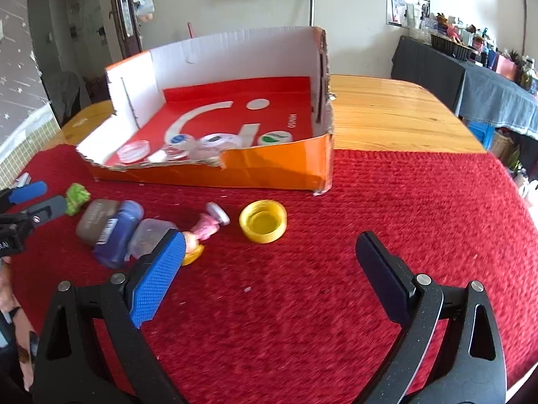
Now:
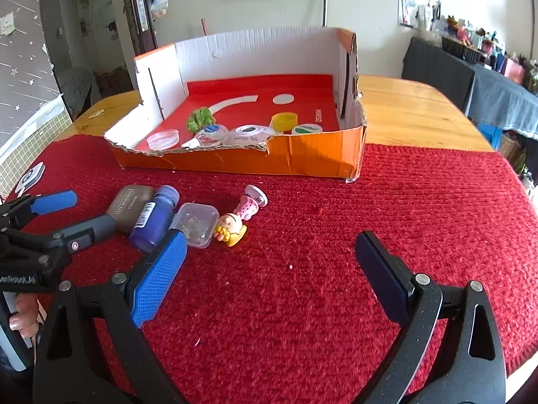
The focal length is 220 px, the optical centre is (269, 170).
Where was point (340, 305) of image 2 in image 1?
[299, 332]
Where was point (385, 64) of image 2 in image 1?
[373, 64]
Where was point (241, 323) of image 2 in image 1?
[195, 344]
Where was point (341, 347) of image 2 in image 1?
[298, 376]
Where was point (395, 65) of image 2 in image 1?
[384, 64]
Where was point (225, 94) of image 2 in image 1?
[201, 101]
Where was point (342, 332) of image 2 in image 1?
[300, 361]
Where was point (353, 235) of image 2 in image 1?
[318, 255]
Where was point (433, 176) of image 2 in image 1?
[416, 184]
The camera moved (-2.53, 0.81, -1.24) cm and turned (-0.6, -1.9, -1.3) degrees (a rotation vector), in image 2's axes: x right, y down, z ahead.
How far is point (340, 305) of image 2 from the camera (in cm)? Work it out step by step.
Match in image 1: (299, 332)
Lens distortion: too large to triangulate
Depth by eye ≈ 11.0 cm
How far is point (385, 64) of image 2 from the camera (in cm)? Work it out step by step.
Match in image 1: (373, 64)
Lens distortion: too large to triangulate
Depth by eye ≈ 110.7 cm
